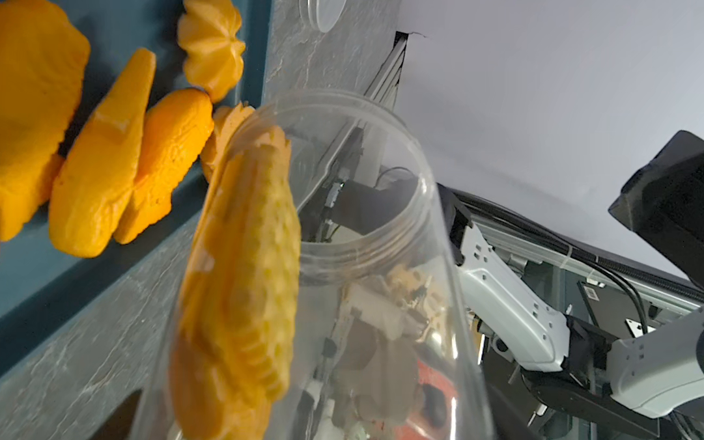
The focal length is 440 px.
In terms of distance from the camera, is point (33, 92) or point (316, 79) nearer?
point (33, 92)

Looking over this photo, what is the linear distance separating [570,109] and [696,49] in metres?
0.152

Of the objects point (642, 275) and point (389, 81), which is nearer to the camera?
point (389, 81)

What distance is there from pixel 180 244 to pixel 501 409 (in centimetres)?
17.8

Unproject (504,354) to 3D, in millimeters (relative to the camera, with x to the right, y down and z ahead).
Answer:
(166, 137, 536)

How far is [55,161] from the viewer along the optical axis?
0.370ft

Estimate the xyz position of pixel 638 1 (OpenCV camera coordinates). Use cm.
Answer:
(34.8, -25.4, 55.5)

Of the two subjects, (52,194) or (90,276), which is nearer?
(52,194)

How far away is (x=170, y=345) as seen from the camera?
76mm

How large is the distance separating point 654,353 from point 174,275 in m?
0.492

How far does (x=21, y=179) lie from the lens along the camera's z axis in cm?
10.1

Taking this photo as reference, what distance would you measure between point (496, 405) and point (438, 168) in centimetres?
76.2

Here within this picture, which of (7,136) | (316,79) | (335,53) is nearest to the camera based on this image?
(7,136)

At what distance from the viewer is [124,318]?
0.656 ft

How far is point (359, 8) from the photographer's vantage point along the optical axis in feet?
1.269

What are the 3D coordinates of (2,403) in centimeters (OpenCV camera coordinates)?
(-12.2, 6.0, 14.8)

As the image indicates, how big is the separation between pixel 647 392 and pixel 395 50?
0.488 m

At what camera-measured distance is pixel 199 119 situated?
162 millimetres

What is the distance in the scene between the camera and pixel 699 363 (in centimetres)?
45.4

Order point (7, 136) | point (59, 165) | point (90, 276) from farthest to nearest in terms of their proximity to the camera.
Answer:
point (90, 276) > point (59, 165) > point (7, 136)

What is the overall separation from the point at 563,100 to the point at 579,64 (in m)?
0.056

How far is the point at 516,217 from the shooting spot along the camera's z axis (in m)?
0.812

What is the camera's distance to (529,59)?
64.6 cm
